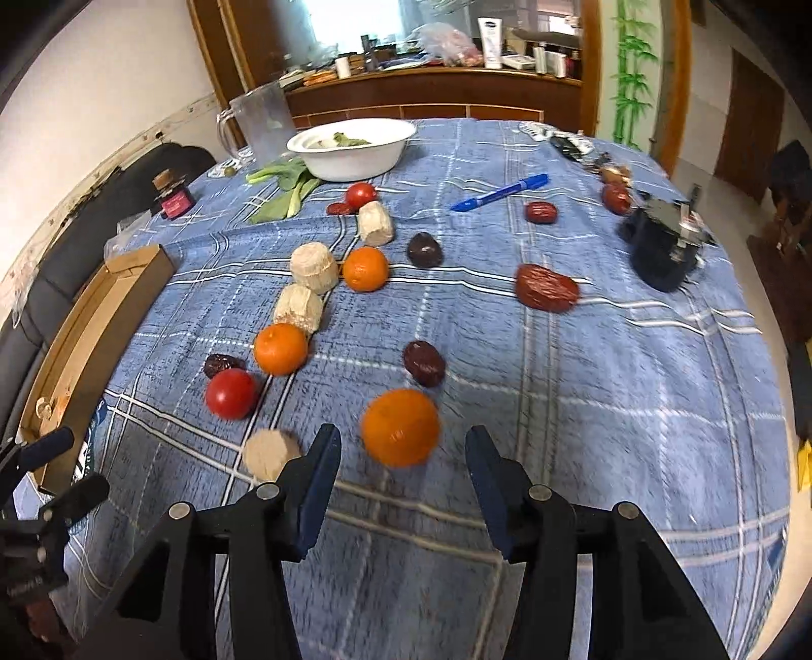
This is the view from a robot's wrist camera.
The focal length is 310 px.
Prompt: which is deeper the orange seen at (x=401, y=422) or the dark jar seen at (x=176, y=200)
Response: The dark jar.

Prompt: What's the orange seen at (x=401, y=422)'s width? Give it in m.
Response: 0.04 m.

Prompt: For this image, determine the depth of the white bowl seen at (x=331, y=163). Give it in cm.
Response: 29 cm.

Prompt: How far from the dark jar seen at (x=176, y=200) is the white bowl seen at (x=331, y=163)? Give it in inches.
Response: 13 in.

